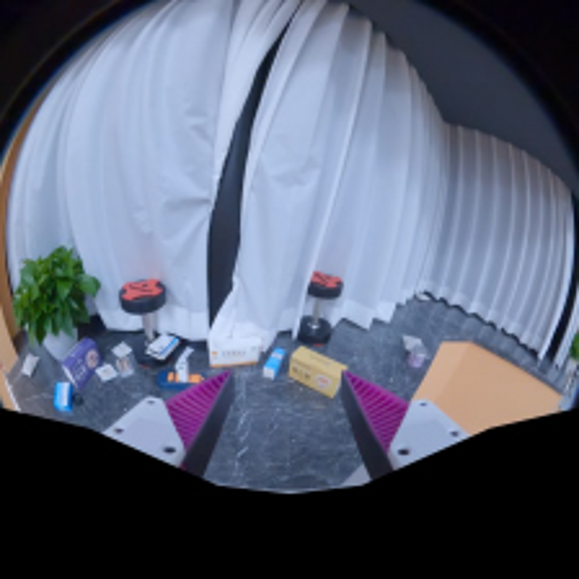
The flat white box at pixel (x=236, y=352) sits 72.2 cm from the camera.
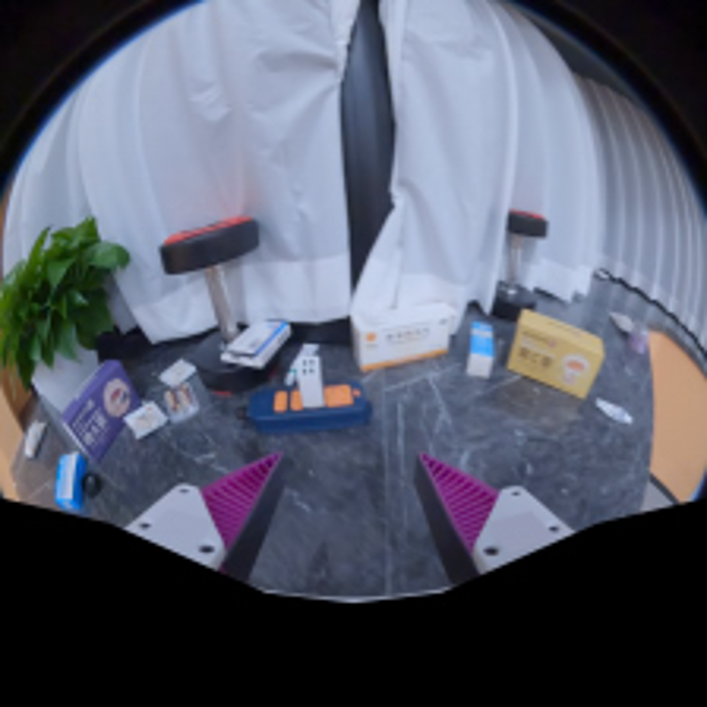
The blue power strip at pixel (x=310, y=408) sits 36.1 cm from the camera.
